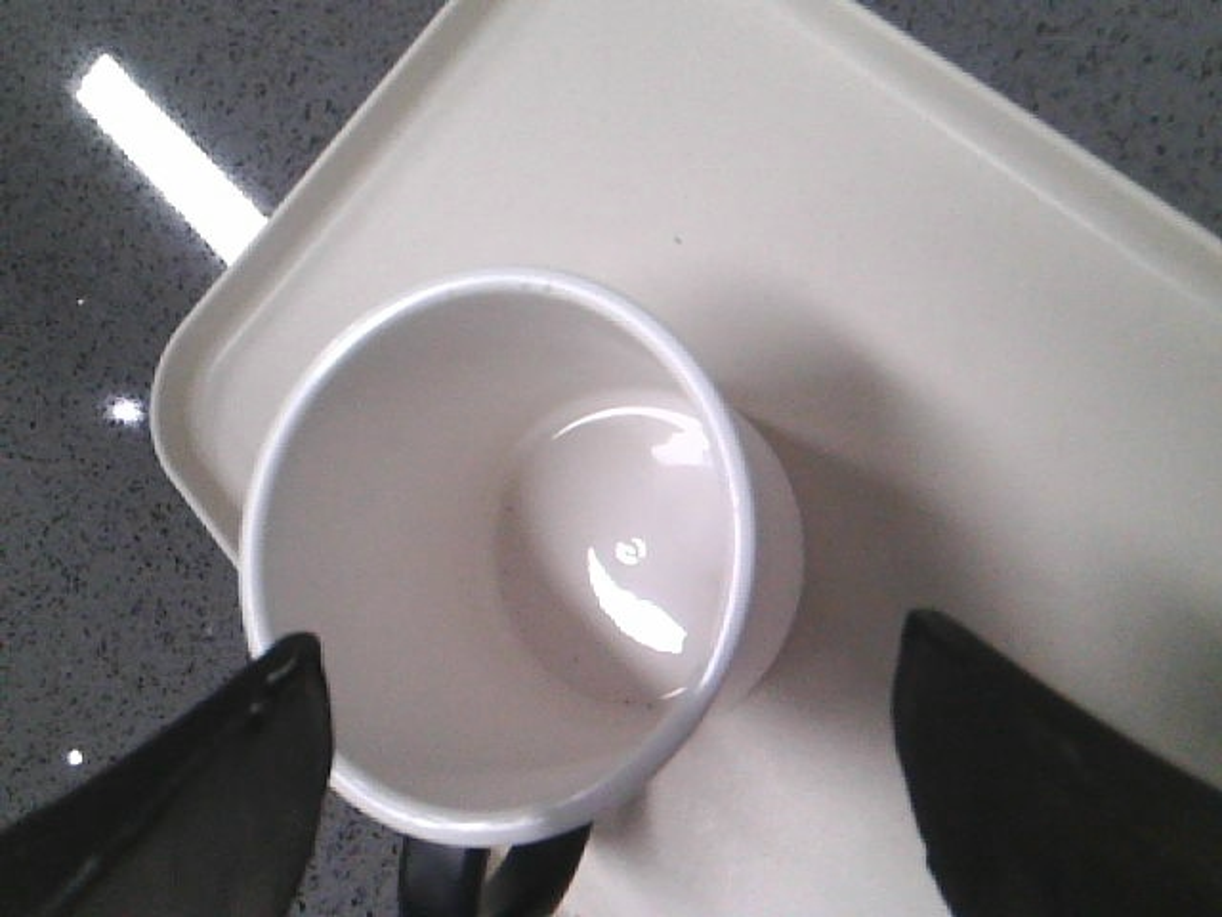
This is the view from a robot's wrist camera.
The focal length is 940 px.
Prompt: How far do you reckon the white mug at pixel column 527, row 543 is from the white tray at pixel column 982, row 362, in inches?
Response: 4.7 inches

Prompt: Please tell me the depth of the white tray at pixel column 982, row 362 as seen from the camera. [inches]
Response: 8.6 inches

